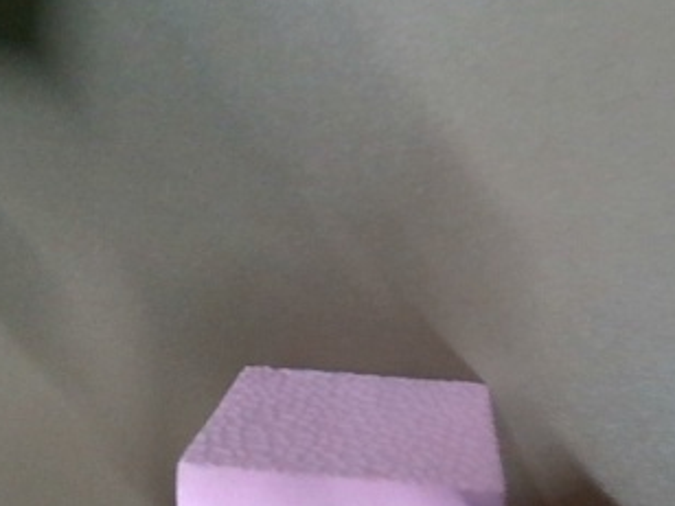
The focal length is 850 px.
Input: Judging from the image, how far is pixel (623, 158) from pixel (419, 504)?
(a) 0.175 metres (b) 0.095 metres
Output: b
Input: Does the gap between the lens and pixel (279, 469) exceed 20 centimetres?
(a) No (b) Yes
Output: a
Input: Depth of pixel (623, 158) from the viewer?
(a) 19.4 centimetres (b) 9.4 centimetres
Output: a
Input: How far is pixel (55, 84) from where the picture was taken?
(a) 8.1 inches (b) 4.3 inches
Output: a
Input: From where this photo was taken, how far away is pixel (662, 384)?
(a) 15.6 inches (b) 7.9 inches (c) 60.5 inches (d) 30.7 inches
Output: b
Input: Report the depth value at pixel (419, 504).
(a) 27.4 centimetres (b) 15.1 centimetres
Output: b
